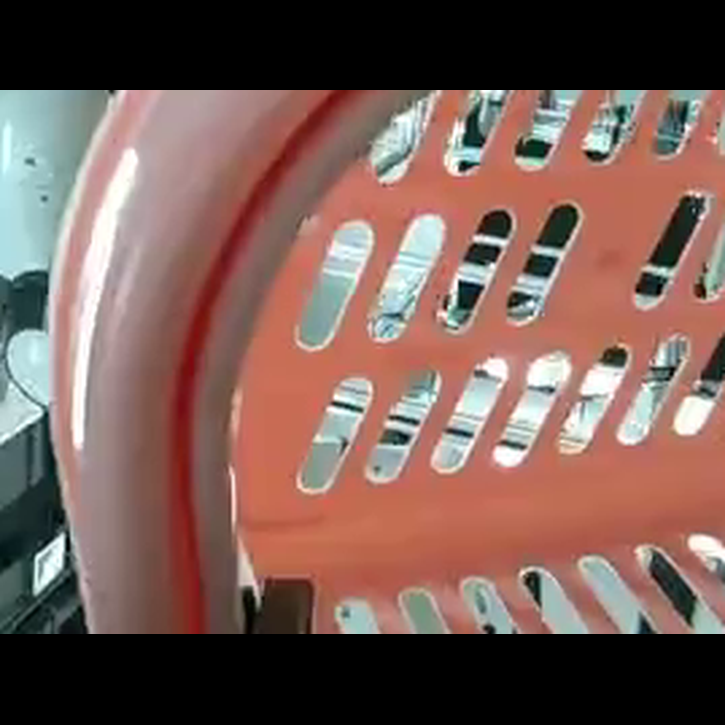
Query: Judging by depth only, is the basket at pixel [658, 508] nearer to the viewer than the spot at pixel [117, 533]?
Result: nope
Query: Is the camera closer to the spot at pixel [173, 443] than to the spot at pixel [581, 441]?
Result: yep
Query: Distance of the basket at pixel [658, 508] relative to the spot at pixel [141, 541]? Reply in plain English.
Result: Around 22.0 centimeters.
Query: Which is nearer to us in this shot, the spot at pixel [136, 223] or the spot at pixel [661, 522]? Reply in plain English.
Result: The spot at pixel [136, 223].
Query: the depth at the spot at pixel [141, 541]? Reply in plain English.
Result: It's about 9.2 centimeters away.
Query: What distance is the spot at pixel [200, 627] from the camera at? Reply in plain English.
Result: It's roughly 9.8 centimeters from the lens.
